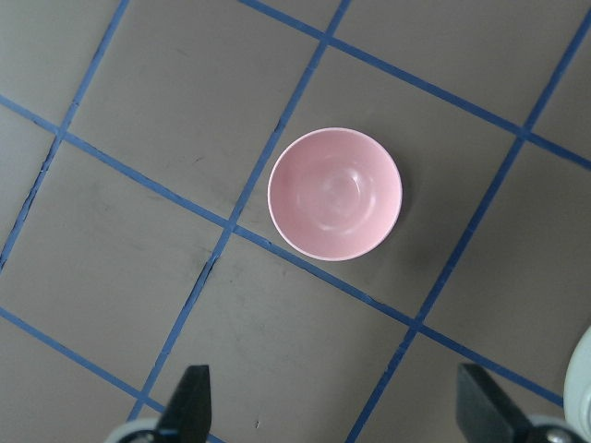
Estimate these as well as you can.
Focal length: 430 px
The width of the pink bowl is 13.4 cm.
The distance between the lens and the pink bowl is 47.7 cm.
